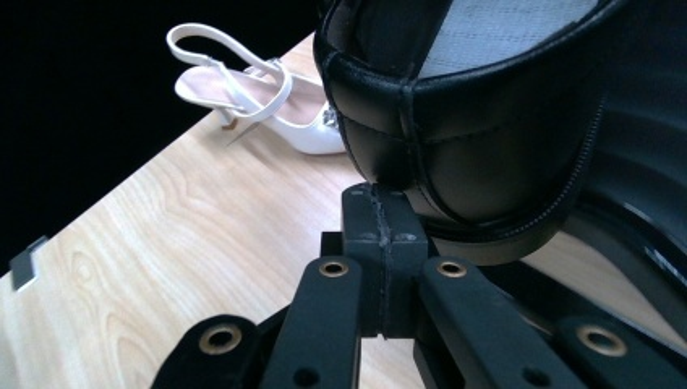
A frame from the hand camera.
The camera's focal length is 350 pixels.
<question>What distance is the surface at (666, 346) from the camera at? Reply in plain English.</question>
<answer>The depth is 0.190 meters.</answer>
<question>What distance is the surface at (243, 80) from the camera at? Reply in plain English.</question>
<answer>The depth is 0.349 meters.</answer>
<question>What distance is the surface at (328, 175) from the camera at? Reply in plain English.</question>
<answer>The depth is 0.332 meters.</answer>
